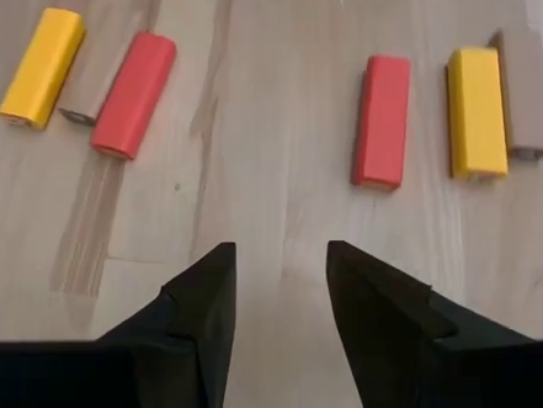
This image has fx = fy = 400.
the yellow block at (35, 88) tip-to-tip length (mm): 75
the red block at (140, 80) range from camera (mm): 226
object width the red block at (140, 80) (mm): 26
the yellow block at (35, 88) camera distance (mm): 230
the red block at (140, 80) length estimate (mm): 75
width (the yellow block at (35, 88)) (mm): 26
